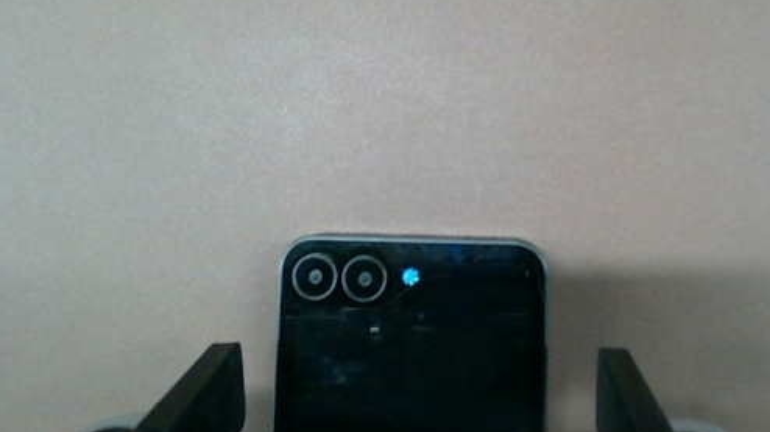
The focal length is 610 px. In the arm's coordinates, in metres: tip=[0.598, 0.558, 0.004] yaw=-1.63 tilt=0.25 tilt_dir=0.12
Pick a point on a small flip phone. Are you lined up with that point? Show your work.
Small flip phone: pixel (412, 390)
Spot straight below the gripper: (425, 362)
Gap right in the picture ≈ -0.003 m
Gap up in the picture ≈ -0.006 m
Picture right, in the arm's axes = (cos(yaw), sin(yaw)) = (cos(-1.63), sin(-1.63)) = (-0.059, -0.998)
Picture up, in the arm's axes = (-sin(yaw), cos(yaw)) = (0.998, -0.059)
Move = gap right × picture right + gap up × picture up = -0.003 × (-0.059, -0.998) + (-0.006) × (0.998, -0.059) = (-0.006, 0.003) m
Target = tip + move = (0.598, 0.558) + (-0.006, 0.003) = (0.592, 0.561) m
Length of the move = √((-0.006)² + 0.003²) = 0.007 m
Lined up (within 0.02 m)? 0.007 < 0.02, so yes
